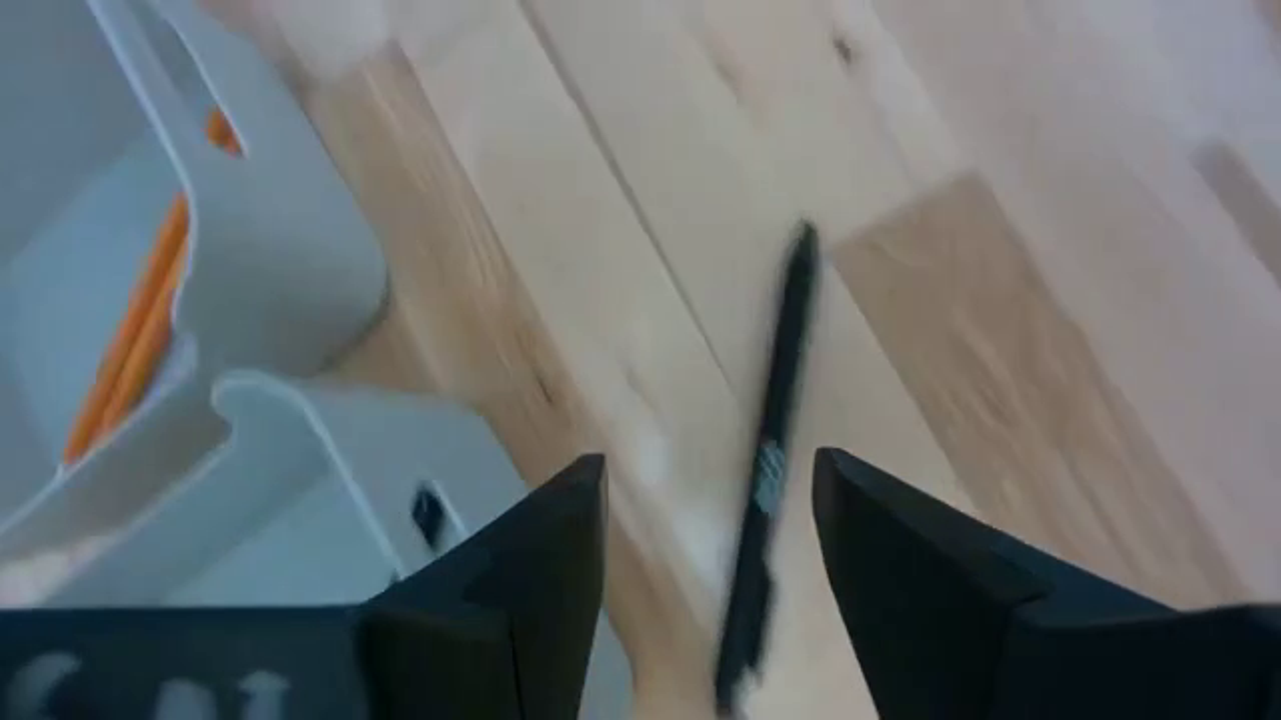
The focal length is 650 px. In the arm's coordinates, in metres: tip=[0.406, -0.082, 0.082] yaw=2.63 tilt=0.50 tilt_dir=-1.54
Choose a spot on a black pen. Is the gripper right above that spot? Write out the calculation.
Black pen: pixel (777, 401)
Spot straight below the gripper: (761, 452)
Gap right in the picture ≈ 0.005 m
Gap up in the picture ≈ 0.014 m
Picture right, in the arm's axes = (cos(yaw), sin(yaw)) = (cos(2.63), sin(2.63)) = (-0.872, 0.490)
Picture up, in the arm's axes = (-sin(yaw), cos(yaw)) = (-0.490, -0.872)
Move = gap right × picture right + gap up × picture up = 0.005 × (-0.872, 0.490) + 0.014 × (-0.490, -0.872) = (-0.011, -0.010) m
New position = tip + move = (0.406, -0.082) + (-0.011, -0.010) = (0.395, -0.092) m
Distance to move = √((-0.011)² + (-0.010)²) = 0.015 m
Lined up (within 0.02 m)? 0.015 < 0.02, so yes
